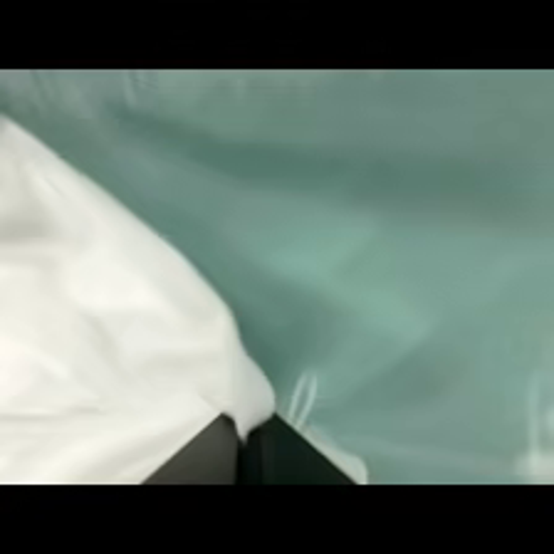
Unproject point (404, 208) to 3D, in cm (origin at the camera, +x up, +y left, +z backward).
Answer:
(2.9, -4.7, -16.3)

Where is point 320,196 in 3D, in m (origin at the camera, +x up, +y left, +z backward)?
(0.034, -0.024, -0.173)

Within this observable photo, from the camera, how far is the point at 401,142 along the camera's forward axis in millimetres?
153

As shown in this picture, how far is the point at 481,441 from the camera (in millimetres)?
203

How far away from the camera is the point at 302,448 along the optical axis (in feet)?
0.497

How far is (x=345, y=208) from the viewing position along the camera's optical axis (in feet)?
0.563

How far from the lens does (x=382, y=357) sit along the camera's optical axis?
7.86 inches

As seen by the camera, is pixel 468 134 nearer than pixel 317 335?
Yes

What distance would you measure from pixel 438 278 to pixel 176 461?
95 mm

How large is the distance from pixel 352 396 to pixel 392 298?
0.051 meters

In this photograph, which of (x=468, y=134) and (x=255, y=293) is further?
(x=255, y=293)

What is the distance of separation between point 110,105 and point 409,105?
0.314 feet

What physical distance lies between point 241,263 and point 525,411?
107mm

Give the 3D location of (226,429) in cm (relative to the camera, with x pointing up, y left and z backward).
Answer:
(-3.5, 0.4, -16.2)

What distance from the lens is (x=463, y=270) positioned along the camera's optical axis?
16.7 cm

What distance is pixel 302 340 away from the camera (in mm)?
211

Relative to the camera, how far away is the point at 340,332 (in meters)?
0.201

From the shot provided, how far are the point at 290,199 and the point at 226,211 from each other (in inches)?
0.97

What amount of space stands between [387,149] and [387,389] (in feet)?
0.298

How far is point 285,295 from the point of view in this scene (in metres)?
0.202
